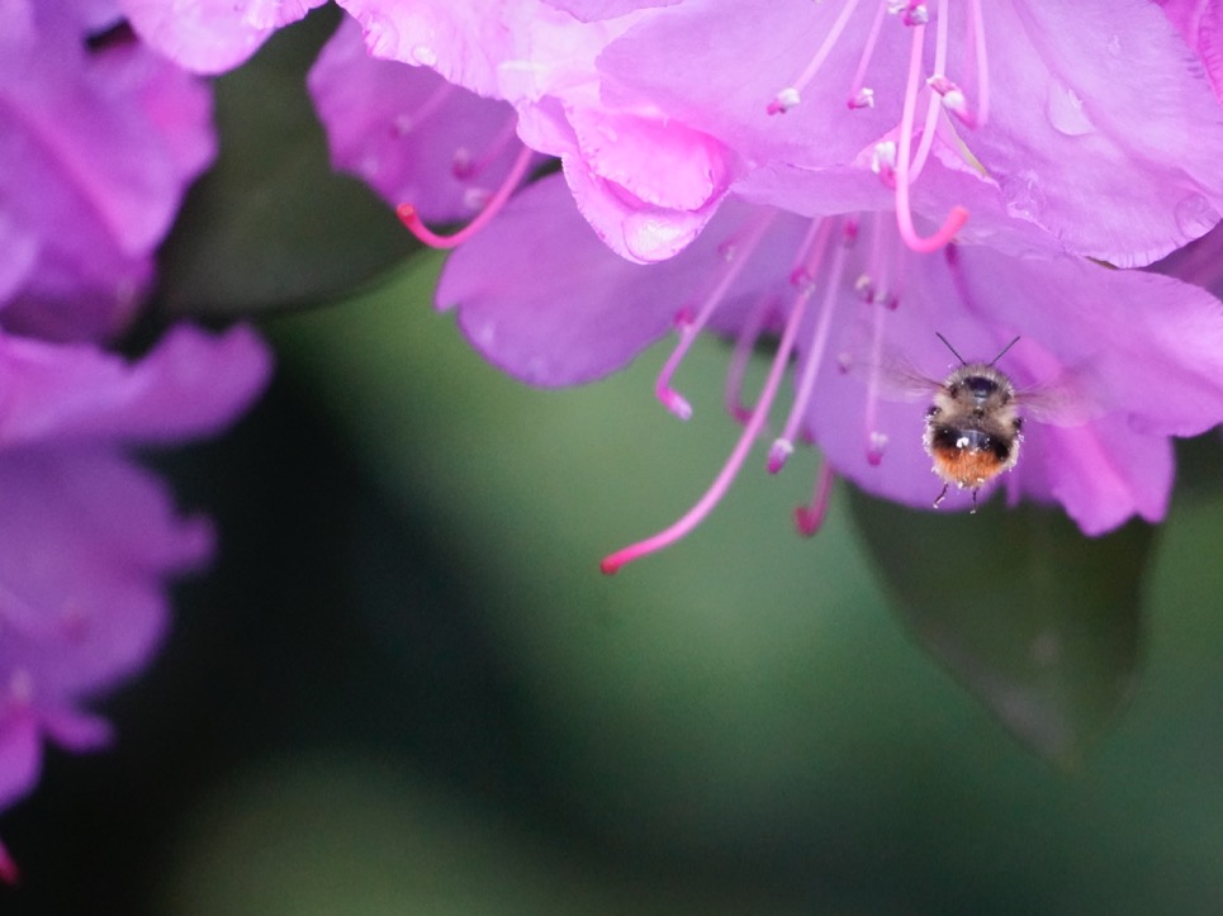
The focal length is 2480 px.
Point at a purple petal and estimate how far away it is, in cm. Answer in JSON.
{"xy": [572, 290], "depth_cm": 19.5}
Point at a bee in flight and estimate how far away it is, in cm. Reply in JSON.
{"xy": [977, 412], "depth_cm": 19.4}
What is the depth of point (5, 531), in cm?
24.2
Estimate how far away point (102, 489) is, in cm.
24.7
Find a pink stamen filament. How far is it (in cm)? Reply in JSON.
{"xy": [730, 463], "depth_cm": 20.0}
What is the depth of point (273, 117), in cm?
21.2
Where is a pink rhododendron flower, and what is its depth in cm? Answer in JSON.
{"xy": [849, 342], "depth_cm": 20.2}
